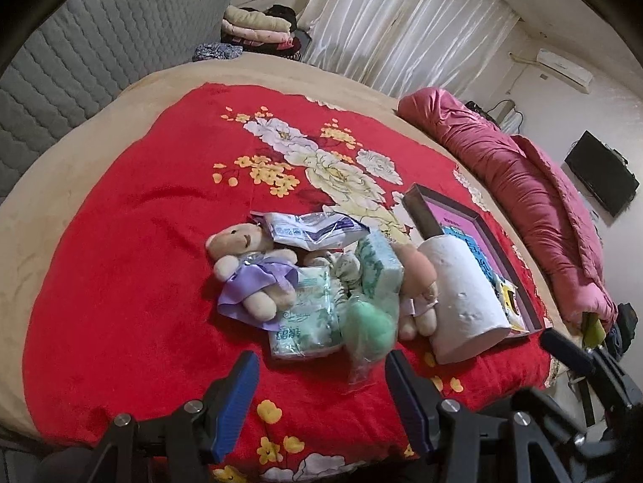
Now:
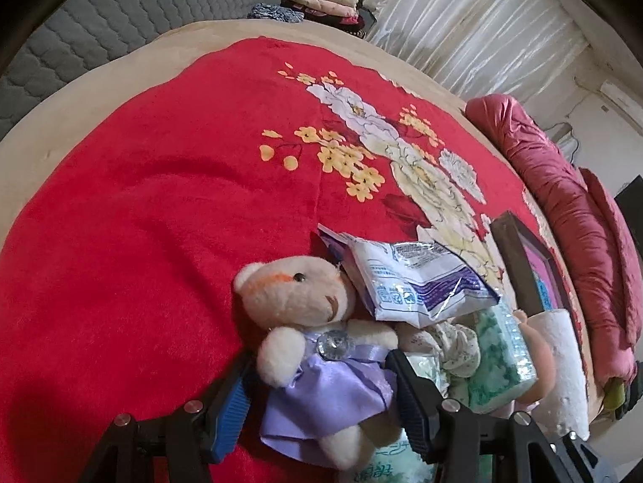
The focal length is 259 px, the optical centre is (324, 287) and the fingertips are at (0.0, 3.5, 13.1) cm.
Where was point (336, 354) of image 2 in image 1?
[252, 262]
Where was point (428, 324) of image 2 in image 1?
[317, 248]
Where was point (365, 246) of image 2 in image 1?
[273, 214]
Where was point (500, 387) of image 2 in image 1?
[374, 277]
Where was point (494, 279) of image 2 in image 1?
[398, 232]
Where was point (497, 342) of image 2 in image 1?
[368, 252]
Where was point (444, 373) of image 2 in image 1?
[338, 279]
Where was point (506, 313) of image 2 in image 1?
[377, 237]
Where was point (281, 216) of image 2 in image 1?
[229, 211]
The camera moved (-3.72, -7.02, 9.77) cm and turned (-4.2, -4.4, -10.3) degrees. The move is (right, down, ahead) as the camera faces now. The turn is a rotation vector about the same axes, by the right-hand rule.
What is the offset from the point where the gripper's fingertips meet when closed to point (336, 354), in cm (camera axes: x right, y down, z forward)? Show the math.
Match in image 1: (252, 262)
Lens distortion: small
With the camera's turn undone = (252, 262) rotated by (4.2, 4.4, 10.3) degrees = (279, 233)
Disparity in y = 233 − 354 = -121 px
Pixels from centre = 233 − 287 = -54 px
Depth = (focal length × move down − pixels from centre × move ahead) ÷ disparity = (259 × (-7.02) − (-54) × 9.77) ÷ (-121) = (-1818.18 − (-527.58)) ÷ (-121) = -1290.6 ÷ (-121) = 10.7 cm
Right of the camera = (x − centre x) × depth ÷ focal length = (336 − 324) × 10.7 ÷ 259 = 0.5 cm
Down from the camera = (y − centre y) × depth ÷ focal length = (354 − 287) × 10.7 ÷ 259 = 2.8 cm
From the fingertips = (right, down, depth) − fingertips = (0.5, 2.8, 10.7) − (0.0, 3.5, 13.1) = (0.5, -0.7, -2.4) cm
Would the fingertips close on that exact spot? maybe
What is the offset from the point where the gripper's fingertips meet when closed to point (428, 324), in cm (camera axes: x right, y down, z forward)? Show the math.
Match in image 1: (317, 248)
Lens distortion: small
With the camera's turn undone = (317, 248) rotated by (4.2, 4.4, 10.3) degrees = (346, 229)
Disparity in y = 229 − 324 = -95 px
Pixels from centre = 229 − 287 = -58 px
Depth = (focal length × move down − pixels from centre × move ahead) ÷ disparity = (259 × (-7.02) − (-58) × 9.77) ÷ (-95) = (-1818.18 − (-566.66)) ÷ (-95) = -1251.52 ÷ (-95) = 13.2 cm
Right of the camera ≈ 5.7 cm
Down from the camera ≈ 2.0 cm
From the fingertips = (right, down, depth) − fingertips = (5.7, 2.0, 13.2) − (0.0, 3.5, 13.1) = (5.7, -1.5, 0.1) cm
Would the fingertips close on that exact spot? no
